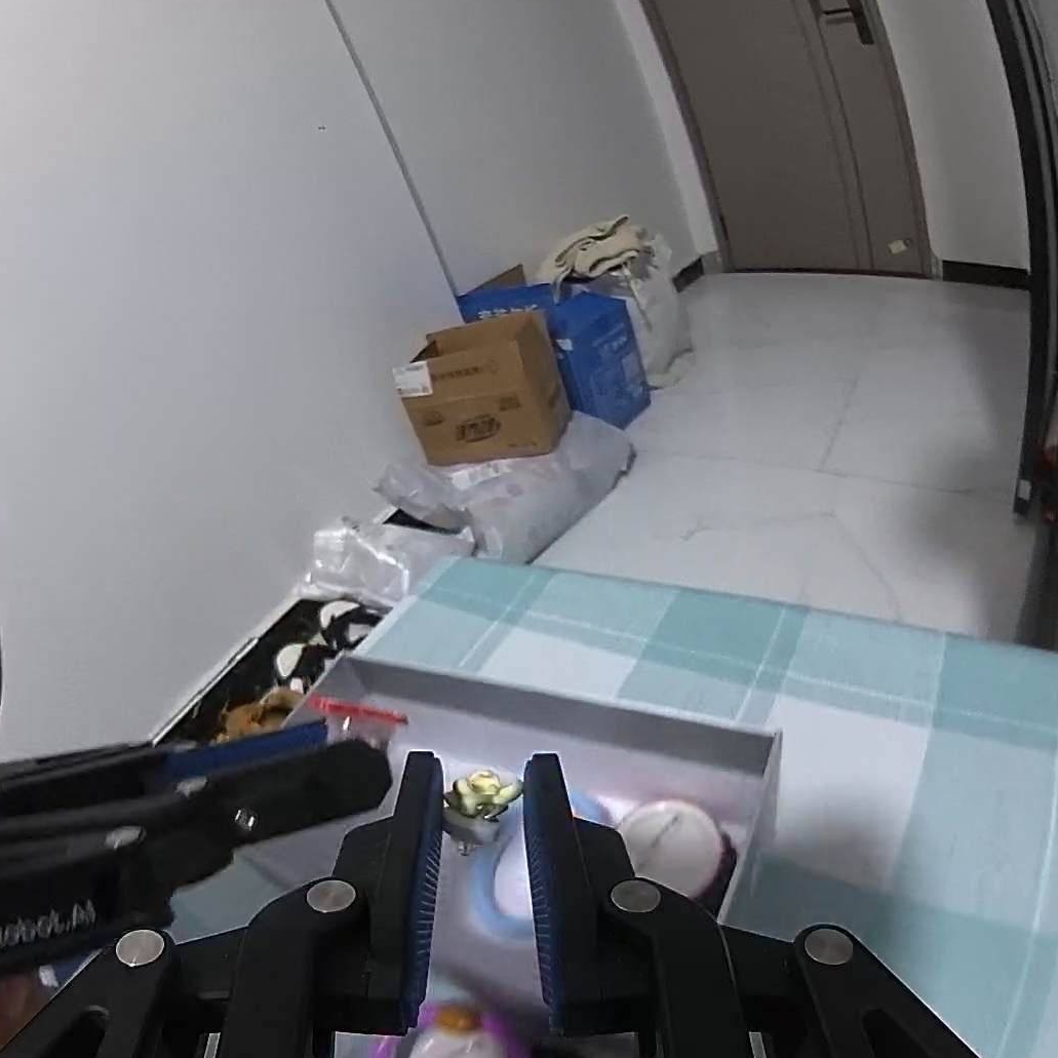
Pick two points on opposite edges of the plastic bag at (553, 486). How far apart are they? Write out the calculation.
True span ≈ 39.5 cm
Endpoints: (427, 522), (627, 466)
Span in pixels = sqrt((627 - 427)^2 + (522 - 466)^2) = 208 px
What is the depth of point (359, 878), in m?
0.087
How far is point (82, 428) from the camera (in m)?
0.772
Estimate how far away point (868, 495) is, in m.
0.930
